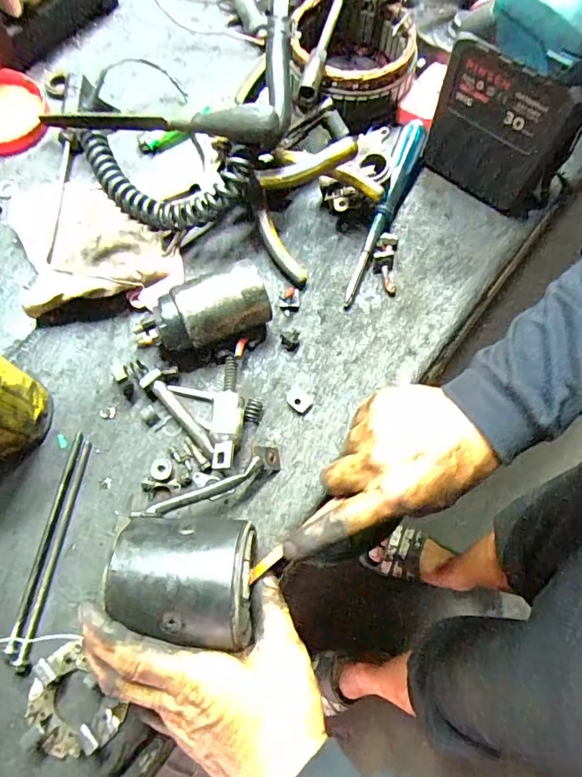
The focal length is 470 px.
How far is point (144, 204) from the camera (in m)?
0.398
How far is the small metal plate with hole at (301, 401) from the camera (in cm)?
40.3
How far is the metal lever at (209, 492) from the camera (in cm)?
36.1
